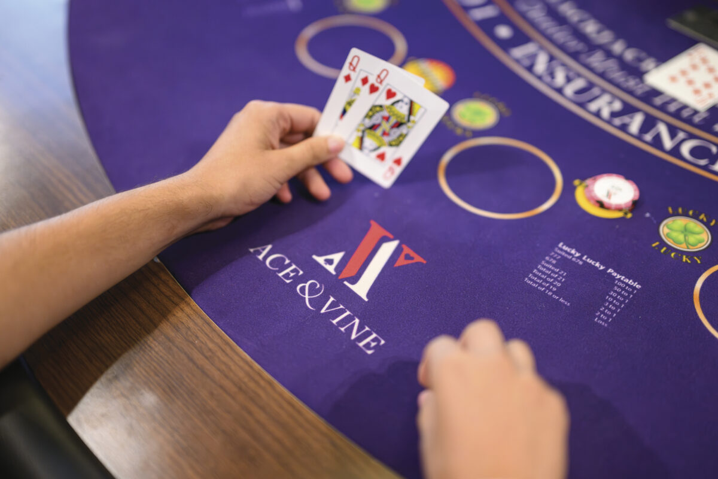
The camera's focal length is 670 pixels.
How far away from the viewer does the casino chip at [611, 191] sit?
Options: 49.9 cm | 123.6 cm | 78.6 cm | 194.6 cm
49.9 cm

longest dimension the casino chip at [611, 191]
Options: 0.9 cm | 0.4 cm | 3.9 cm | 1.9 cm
3.9 cm

